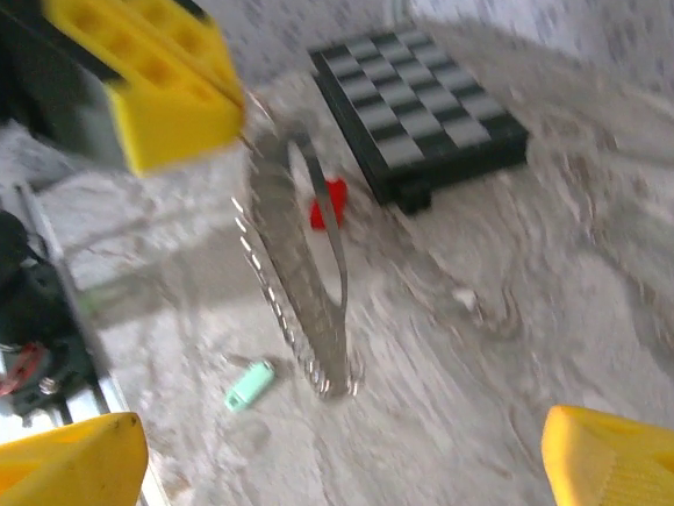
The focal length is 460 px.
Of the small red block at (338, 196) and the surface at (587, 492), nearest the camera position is the surface at (587, 492).
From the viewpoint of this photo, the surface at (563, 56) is 67.7 cm away.
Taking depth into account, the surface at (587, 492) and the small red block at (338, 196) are 43.9 cm apart.
